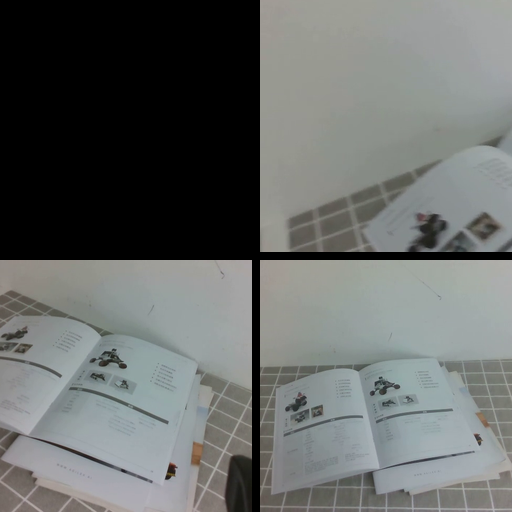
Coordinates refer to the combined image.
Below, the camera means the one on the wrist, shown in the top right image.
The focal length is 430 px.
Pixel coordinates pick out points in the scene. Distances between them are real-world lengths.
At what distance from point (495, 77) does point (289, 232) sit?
1.122 ft

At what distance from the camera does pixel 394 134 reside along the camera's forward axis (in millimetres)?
582

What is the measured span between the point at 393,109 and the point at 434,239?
182 millimetres

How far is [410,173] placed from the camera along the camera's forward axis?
60.7 centimetres

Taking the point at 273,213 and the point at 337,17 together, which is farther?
the point at 273,213

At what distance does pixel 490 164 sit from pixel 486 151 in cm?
3.3

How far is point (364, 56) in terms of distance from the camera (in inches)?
20.39

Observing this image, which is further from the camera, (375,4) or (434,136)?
(434,136)

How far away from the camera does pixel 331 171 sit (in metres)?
0.583

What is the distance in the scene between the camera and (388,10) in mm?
499

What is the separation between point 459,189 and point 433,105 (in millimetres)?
130

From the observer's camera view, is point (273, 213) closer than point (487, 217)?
No

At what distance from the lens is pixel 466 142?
24.22 inches

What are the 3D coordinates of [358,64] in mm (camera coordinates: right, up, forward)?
(-32, 74, 520)

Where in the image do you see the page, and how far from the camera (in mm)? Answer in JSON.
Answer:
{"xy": [472, 221], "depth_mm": 452}

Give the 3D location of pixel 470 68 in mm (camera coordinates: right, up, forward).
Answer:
(110, 74, 566)

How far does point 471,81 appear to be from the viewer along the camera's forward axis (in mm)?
575

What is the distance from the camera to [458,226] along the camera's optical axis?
456 millimetres
